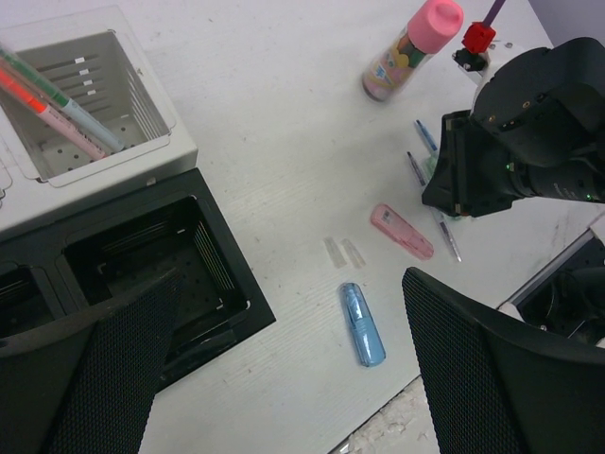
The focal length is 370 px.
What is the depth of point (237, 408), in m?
0.33
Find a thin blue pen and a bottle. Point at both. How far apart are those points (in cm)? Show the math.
Thin blue pen: at (429, 141), depth ≈ 46.1 cm
Bottle: at (436, 23), depth ≈ 33.5 cm
Offset in the image plane ≈ 8.6 cm
Depth offset = 46.1 - 33.5 = 12.6 cm
Straight-line distance = sqrt(offset in the image plane^2 + depth offset^2) = sqrt(8.6^2 + 12.6^2) = 15.3 cm
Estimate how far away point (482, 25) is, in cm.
29.5
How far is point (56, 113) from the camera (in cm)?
22.8
